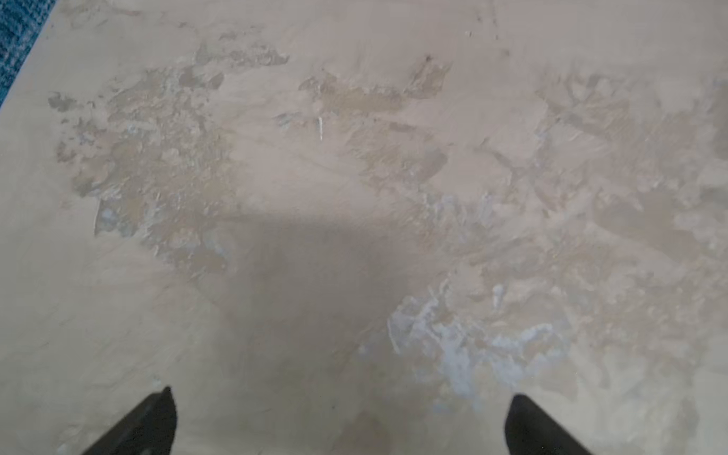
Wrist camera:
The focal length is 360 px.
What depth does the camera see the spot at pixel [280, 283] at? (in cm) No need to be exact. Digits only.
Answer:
15
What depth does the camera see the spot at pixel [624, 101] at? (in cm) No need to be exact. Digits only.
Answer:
17
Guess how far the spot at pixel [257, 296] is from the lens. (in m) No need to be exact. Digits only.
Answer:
0.15
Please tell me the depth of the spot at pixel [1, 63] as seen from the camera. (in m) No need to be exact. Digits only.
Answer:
0.19
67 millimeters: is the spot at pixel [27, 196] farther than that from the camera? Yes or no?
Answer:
Yes
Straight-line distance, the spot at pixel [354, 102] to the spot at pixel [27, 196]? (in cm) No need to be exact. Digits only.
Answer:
17
